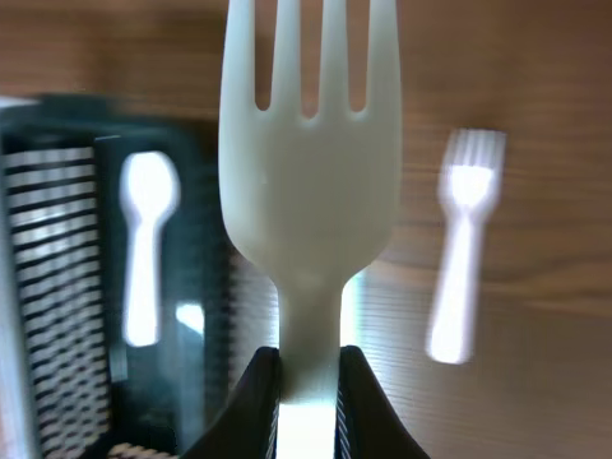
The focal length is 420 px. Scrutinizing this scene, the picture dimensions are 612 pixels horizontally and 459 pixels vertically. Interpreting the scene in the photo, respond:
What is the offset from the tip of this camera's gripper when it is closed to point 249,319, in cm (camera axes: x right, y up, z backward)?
(-4.4, -3.5, -22.7)

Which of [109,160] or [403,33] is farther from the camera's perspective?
[109,160]

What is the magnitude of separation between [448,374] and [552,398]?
71 mm

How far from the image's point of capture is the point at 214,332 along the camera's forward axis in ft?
1.05

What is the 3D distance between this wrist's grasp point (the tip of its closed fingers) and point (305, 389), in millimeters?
20

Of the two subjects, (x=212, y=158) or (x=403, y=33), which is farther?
(x=212, y=158)

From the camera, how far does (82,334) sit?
313mm

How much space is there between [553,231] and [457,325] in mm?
88

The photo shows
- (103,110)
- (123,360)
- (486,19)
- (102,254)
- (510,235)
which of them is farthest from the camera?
(123,360)

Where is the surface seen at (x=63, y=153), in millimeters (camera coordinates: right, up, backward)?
(-162, 51, -274)

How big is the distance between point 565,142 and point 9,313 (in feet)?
1.16

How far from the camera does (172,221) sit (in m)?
0.31

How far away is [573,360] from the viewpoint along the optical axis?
27.5cm

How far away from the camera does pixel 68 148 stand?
278 millimetres

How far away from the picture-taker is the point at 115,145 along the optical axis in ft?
0.99

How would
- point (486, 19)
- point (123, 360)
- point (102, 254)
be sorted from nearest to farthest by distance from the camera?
point (486, 19)
point (102, 254)
point (123, 360)

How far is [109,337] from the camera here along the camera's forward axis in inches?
13.49

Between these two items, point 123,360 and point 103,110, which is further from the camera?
point 123,360

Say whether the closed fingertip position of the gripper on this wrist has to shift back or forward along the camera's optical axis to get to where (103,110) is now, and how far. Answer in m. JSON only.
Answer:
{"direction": "forward", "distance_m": 0.120}

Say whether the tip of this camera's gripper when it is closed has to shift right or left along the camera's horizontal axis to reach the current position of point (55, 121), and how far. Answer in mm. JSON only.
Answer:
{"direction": "left", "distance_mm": 135}

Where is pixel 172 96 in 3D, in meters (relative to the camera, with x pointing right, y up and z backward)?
(-0.094, 0.094, -0.291)

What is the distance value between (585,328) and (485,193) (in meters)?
0.11

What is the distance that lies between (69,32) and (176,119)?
101 millimetres

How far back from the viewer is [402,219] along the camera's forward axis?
0.911ft

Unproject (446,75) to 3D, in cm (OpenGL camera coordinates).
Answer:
(8.6, 9.3, -25.0)

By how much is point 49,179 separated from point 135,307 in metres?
0.12

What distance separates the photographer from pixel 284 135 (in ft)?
0.29
